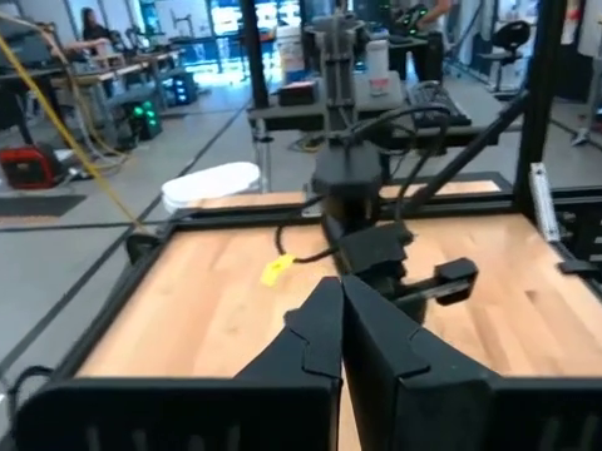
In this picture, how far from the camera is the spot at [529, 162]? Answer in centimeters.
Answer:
75.2 cm
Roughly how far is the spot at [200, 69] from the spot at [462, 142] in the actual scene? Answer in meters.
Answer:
5.338 m
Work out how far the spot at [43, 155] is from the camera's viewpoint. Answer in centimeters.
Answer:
381.6 cm
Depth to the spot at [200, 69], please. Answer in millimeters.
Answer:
5714 mm
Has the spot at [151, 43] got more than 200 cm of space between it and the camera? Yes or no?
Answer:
yes
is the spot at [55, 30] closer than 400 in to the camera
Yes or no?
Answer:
yes
